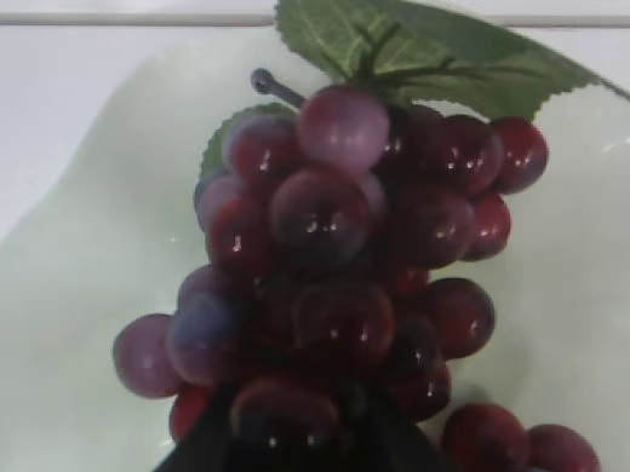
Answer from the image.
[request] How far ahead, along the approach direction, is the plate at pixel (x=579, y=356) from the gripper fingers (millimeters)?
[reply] The plate at pixel (x=579, y=356) is 83 mm ahead.
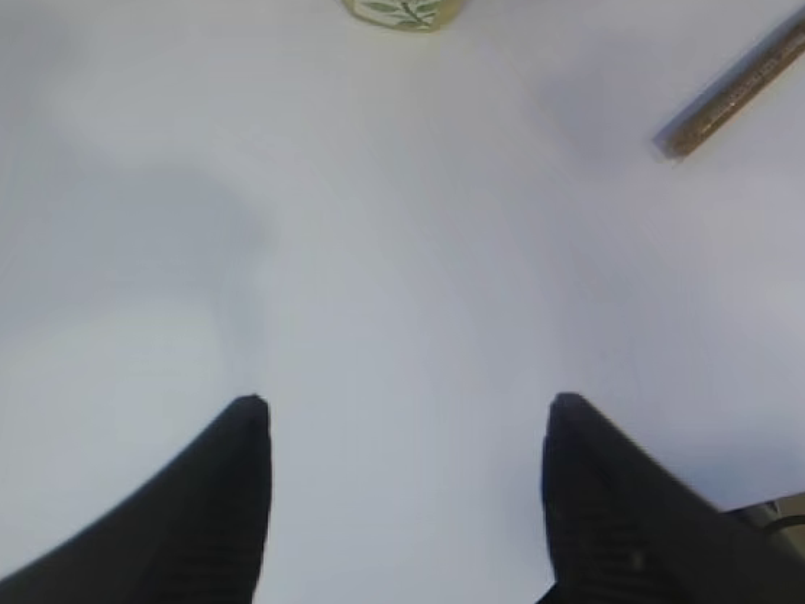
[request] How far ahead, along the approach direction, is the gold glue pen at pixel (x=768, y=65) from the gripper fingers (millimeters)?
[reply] The gold glue pen at pixel (x=768, y=65) is 260 mm ahead.
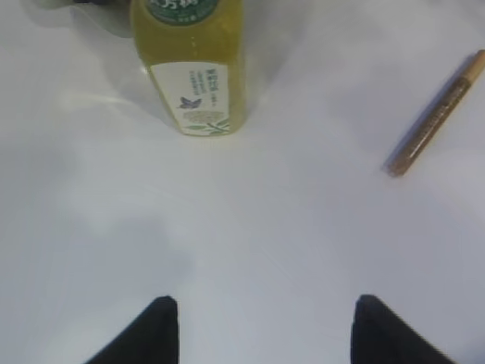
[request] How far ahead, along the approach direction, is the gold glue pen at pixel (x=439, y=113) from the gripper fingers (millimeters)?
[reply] The gold glue pen at pixel (x=439, y=113) is 268 mm ahead.
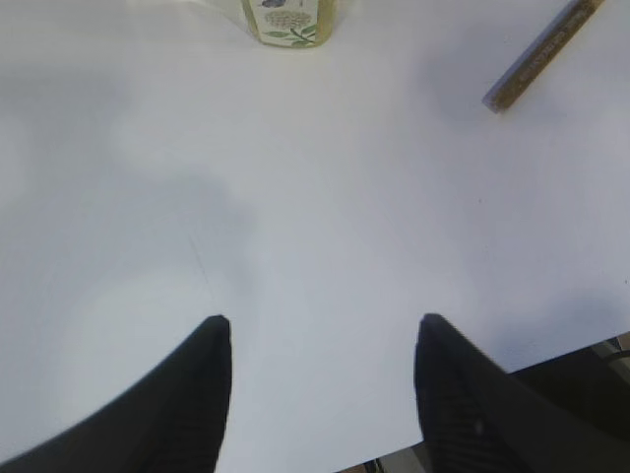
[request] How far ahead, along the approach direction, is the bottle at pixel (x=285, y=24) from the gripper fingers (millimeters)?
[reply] The bottle at pixel (x=285, y=24) is 219 mm ahead.
